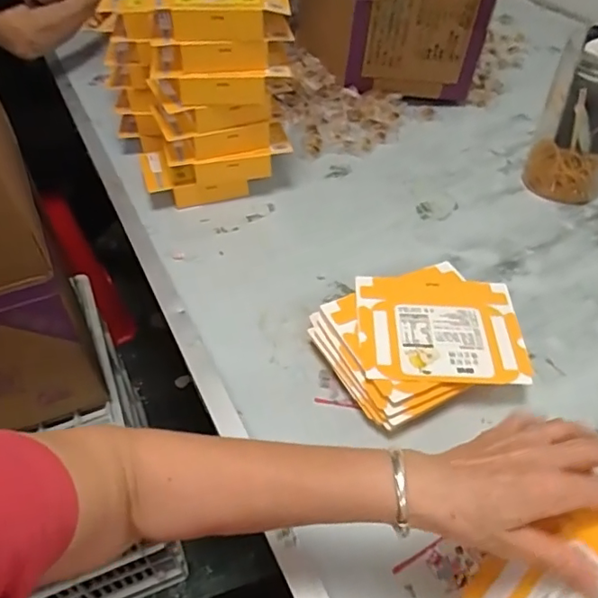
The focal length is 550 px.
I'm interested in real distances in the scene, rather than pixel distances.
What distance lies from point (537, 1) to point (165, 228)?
3.647ft

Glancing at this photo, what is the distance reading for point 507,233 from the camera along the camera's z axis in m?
0.732

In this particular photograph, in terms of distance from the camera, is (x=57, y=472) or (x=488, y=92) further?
(x=488, y=92)

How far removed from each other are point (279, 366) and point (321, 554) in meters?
0.203

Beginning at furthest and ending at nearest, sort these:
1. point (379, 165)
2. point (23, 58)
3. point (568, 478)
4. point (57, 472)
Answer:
point (23, 58), point (379, 165), point (568, 478), point (57, 472)

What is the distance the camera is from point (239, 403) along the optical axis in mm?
563

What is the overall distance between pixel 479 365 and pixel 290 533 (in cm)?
24.2

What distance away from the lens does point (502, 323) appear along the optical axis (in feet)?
1.887

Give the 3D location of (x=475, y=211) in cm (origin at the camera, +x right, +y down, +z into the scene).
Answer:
(25.1, -12.3, 77.8)

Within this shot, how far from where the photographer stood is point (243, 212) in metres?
0.779

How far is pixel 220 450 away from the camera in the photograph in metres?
0.358

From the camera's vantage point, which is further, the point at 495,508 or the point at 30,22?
the point at 30,22

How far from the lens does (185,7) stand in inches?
25.65

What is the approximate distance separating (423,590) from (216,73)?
0.603 m

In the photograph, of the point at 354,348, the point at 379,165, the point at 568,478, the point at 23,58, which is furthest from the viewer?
the point at 23,58

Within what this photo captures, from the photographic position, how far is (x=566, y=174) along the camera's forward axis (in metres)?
0.766

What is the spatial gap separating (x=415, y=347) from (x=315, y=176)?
395mm

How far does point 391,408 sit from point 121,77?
2.056 ft

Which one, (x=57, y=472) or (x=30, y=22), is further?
(x=30, y=22)

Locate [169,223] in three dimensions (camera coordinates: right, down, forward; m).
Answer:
(-0.178, -0.103, 0.772)

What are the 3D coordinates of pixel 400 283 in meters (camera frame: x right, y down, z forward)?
(0.112, -0.017, 0.603)

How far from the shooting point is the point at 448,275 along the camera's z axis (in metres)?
0.624

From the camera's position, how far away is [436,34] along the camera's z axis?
2.972ft
